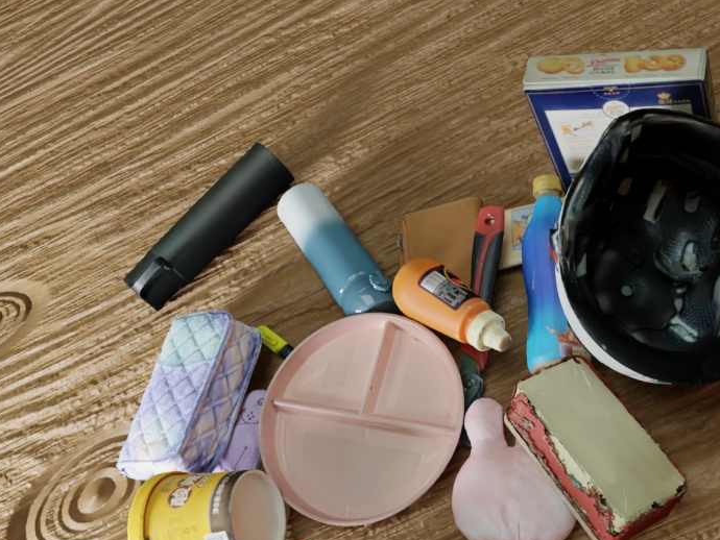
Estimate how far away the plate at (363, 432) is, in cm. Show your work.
Edges: (361, 313), (361, 525)
Actual size parallel to the image plane ~ 22.1 cm
Apparent size = 525 - 313 = 212 px
Focal length ~ 960 px
Depth = focal length * actual size / apparent size = 960 * 22.1 / 212 = 100.1 cm
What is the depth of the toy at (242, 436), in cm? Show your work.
Edges: (265, 390), (230, 471)
Actual size parallel to the image plane ~ 9.7 cm
Apparent size = sqrt((265 - 230)**2 + (471 - 390)**2) = 88 px
Depth = focal length * actual size / apparent size = 960 * 9.7 / 88 = 105.8 cm
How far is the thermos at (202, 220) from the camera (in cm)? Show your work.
Edges: (278, 158), (140, 297)
Actual size parallel to the image plane ~ 24.6 cm
Apparent size = sqrt((278 - 140)**2 + (297 - 158)**2) = 196 px
Depth = focal length * actual size / apparent size = 960 * 24.6 / 196 = 120.5 cm
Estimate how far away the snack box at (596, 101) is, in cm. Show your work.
Edges: (527, 101), (714, 101)
Actual size parallel to the image plane ~ 19.5 cm
Apparent size = 714 - 527 = 187 px
Depth = focal length * actual size / apparent size = 960 * 19.5 / 187 = 100.1 cm
